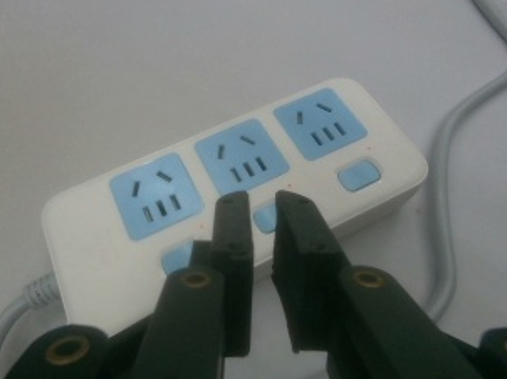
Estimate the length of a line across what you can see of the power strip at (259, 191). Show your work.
True size ≈ 16.3 cm
Edge pixels: (57, 278), (400, 132)
Apparent size = sqrt((400 - 57)^2 + (278 - 132)^2) = 373 px
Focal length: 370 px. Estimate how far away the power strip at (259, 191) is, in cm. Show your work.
Distance from the camera = focal length * true size / apparent size = 370 * 16.3 / 373 = 16.2 cm
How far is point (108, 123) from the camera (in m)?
0.216
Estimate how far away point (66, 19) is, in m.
0.257
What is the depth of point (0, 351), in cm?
16.0
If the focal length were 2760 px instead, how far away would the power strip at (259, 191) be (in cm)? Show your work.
Distance from the camera = focal length * true size / apparent size = 2760 * 16.3 / 373 = 120.6 cm
